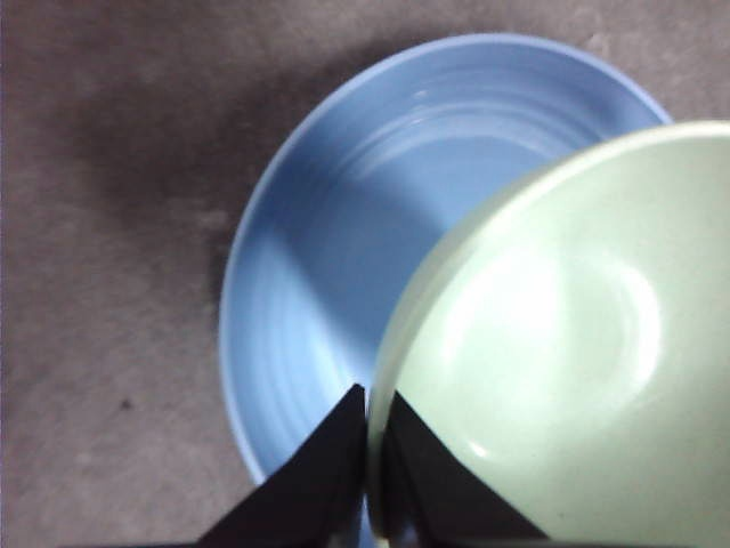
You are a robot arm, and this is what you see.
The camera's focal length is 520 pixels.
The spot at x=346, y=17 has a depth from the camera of 19 cm.
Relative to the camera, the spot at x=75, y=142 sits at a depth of 17 cm.
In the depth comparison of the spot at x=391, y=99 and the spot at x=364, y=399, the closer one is the spot at x=364, y=399.
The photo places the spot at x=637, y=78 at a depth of 22 cm.
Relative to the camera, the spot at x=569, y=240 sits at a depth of 13 cm.
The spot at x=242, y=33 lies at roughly 18 cm from the camera.
